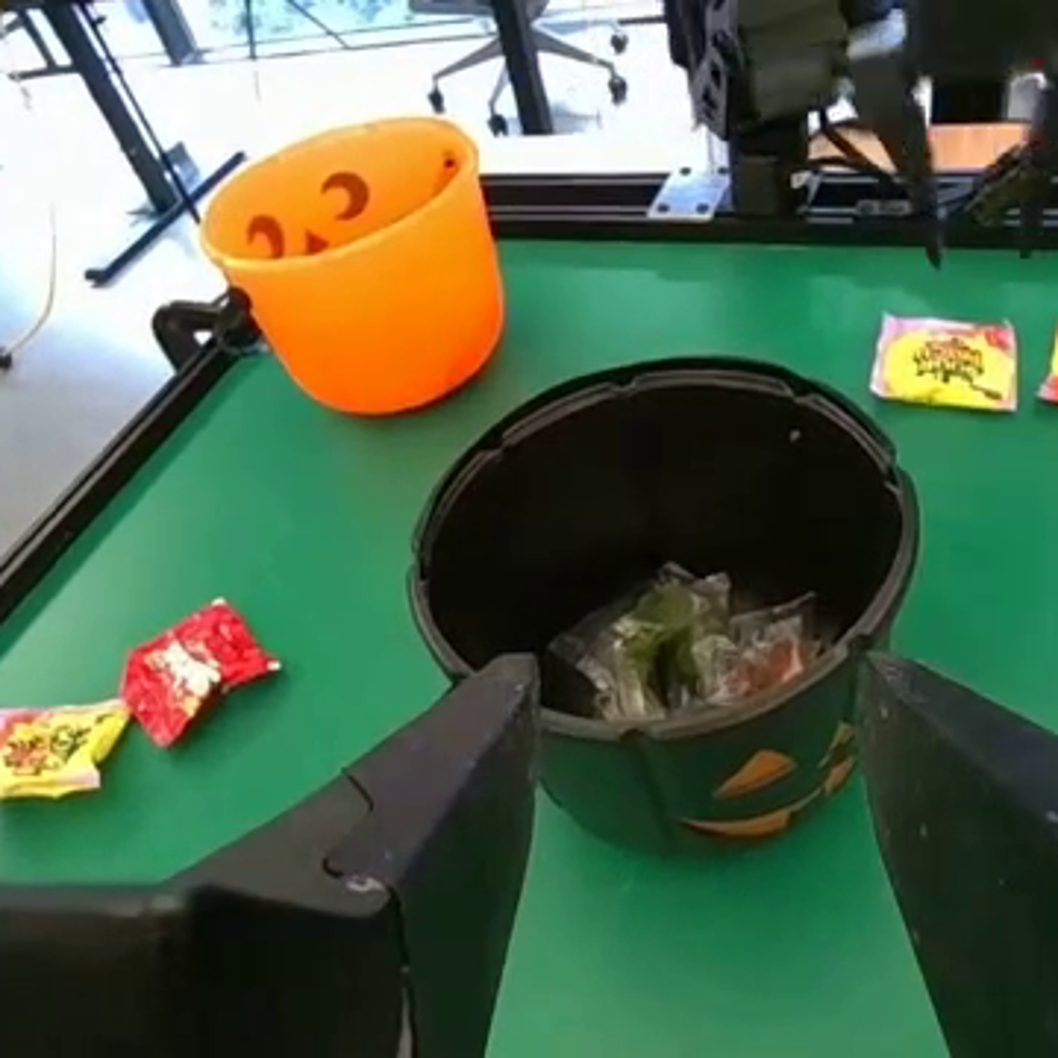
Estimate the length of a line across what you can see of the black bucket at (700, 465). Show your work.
True size ≈ 18.7 cm
Edge pixels: (536, 401), (850, 771)
Size in the image = sqrt((850 - 536)^2 + (771 - 401)^2) = 485 px
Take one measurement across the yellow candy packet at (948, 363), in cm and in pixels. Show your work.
True size ≈ 7.6 cm
Edge pixels: (876, 357), (1016, 369)
Size in the image = sqrt((1016 - 876)^2 + (369 - 357)^2) = 141 px
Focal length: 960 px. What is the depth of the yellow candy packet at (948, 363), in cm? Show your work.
Distance from the camera = focal length * true size / size in the image = 960 * 7.6 / 141 = 51.7 cm
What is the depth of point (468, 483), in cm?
37.6
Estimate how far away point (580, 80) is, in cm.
288.6
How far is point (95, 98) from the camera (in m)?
2.72
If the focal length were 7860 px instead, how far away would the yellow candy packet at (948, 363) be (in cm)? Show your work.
Distance from the camera = focal length * true size / size in the image = 7860 * 7.6 / 141 = 423.7 cm
